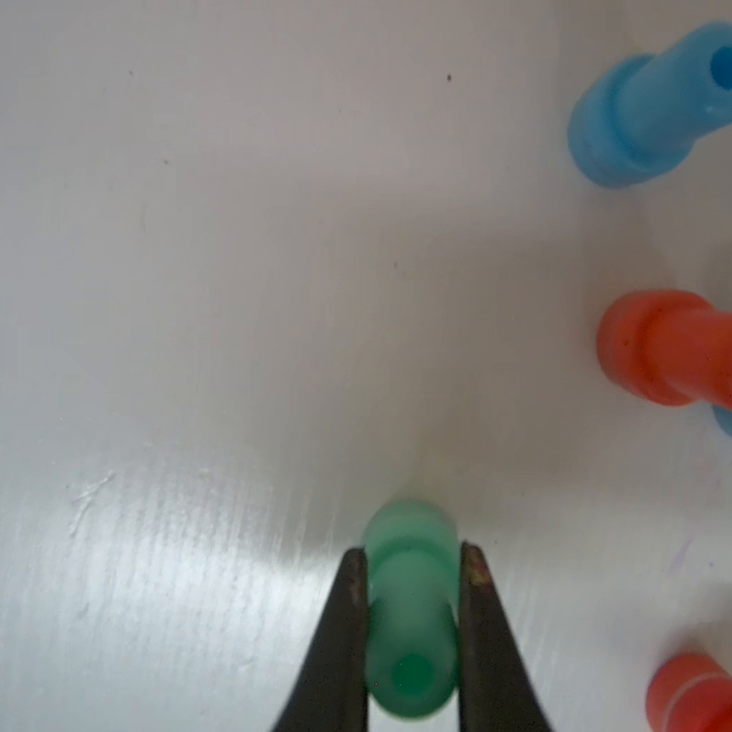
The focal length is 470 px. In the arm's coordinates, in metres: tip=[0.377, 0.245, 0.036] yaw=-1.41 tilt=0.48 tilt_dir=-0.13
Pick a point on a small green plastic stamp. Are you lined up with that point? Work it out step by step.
Small green plastic stamp: at (409, 536)
Going straight down, the gripper lands at: (415, 582)
Error right in the picture ≈ 0.001 m
Error up in the picture ≈ 0.001 m
Picture right, in the arm's axes = (cos(yaw), sin(yaw)) = (cos(-1.41), sin(-1.41)) = (0.160, -0.987)
Picture up, in the arm's axes = (-sin(yaw), cos(yaw)) = (0.987, 0.160)
Move = error right × picture right + error up × picture up = 0.001 × (0.160, -0.987) + 0.001 × (0.987, 0.160) = (0.001, -0.001) m
New position = tip + move = (0.377, 0.245) + (0.001, -0.001) = (0.378, 0.244) m
Length of the move = √(0.001² + (-0.001)²) = 0.001 m
Lined up (within 0.02 m)? 0.001 < 0.02, so yes
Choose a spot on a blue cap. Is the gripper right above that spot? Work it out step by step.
Blue cap: at (677, 95)
Going straight down, the gripper lands at: (415, 582)
Error right in the picture ≈ 0.052 m
Error up in the picture ≈ 0.091 m
Picture right, in the arm's axes = (cos(yaw), sin(yaw)) = (cos(-1.41), sin(-1.41)) = (0.160, -0.987)
Picture up, in the arm's axes = (-sin(yaw), cos(yaw)) = (0.987, 0.160)
Move = error right × picture right + error up × picture up = 0.052 × (0.160, -0.987) + 0.091 × (0.987, 0.160) = (0.098, -0.037) m
New position = tip + move = (0.377, 0.245) + (0.098, -0.037) = (0.475, 0.208) m
Length of the move = √(0.098² + (-0.037)²) = 0.105 m
Lined up (within 0.02 m)? 0.105 ≥ 0.02, so no
